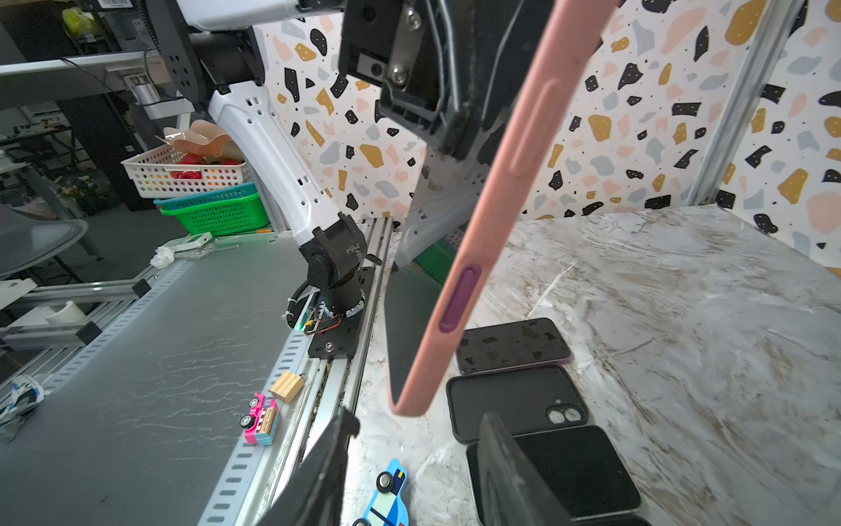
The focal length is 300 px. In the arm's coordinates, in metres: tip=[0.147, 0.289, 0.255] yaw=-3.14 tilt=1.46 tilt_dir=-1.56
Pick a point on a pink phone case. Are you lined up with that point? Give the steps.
Pink phone case: pixel (576, 23)
Going straight down, the gripper lands at: (410, 428)
Offset right in the picture ~ 0.037 m
Offset up in the picture ~ 0.013 m
Picture right, in the arm's axes = (cos(yaw), sin(yaw)) = (cos(-3.14), sin(-3.14)) = (-1.000, -0.002)
Picture up, in the arm's axes = (-sin(yaw), cos(yaw)) = (0.002, -1.000)
Move = offset right * picture right + offset up * picture up = 0.037 * (-1.000, -0.002) + 0.013 * (0.002, -1.000) = (-0.037, -0.013) m
Target = tip + move = (0.147, 0.289) + (-0.037, -0.013) = (0.110, 0.276) m
Distance to move = sqrt((-0.037)**2 + (-0.013)**2) = 0.039 m
Lined up (within 0.02 m)? 0.039 >= 0.02, so no
